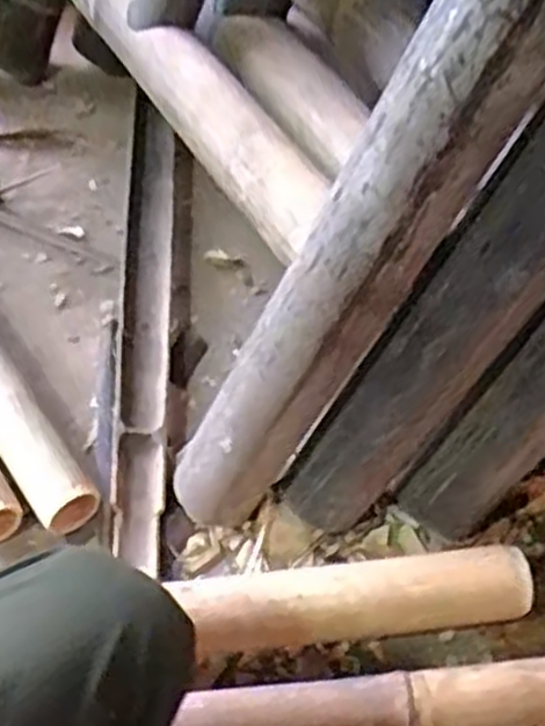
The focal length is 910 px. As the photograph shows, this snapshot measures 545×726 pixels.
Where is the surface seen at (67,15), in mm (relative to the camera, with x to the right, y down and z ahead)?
(-217, -358, 1005)

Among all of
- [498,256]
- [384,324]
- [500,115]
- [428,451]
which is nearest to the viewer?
[500,115]

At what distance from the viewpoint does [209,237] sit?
92.7 cm

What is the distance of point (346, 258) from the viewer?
567 mm

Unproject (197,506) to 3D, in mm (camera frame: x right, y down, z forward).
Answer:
(-58, 111, 694)

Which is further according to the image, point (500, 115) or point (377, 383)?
point (377, 383)

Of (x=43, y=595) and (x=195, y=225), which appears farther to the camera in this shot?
(x=195, y=225)

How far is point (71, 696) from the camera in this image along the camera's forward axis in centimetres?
40.8

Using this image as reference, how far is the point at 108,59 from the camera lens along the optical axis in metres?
1.018

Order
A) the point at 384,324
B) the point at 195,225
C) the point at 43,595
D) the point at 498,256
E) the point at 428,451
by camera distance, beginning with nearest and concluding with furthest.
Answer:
the point at 43,595 < the point at 498,256 < the point at 384,324 < the point at 428,451 < the point at 195,225

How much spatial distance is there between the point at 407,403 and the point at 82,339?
0.343m

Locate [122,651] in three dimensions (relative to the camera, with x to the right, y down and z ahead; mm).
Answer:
(-73, 140, 425)

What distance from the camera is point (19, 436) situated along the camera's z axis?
0.703 meters

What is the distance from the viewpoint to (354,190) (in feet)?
1.823

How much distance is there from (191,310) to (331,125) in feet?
0.803

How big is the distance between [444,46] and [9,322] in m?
0.504

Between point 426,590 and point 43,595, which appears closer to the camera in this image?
point 43,595

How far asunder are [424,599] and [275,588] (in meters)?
0.107

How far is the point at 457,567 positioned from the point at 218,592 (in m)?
0.171

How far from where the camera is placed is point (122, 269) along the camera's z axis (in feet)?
2.812

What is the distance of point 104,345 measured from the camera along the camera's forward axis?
32.46 inches

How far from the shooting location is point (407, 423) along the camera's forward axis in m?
0.641

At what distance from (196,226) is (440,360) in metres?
0.403
